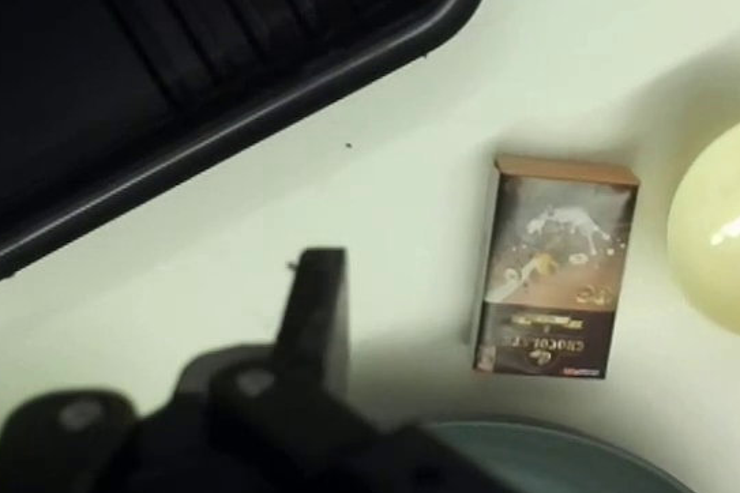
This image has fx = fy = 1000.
1. I'd like the real length of the box, please.
1: 10 in
2: 6 in
3: 3 in
3
2. How far does the box lie from the point of view of this shot?
1: 9 in
2: 6 in
3: 19 in
4: 13 in
4
3. open gripper how much for the box (inches)? A rough figure will do.
2 in
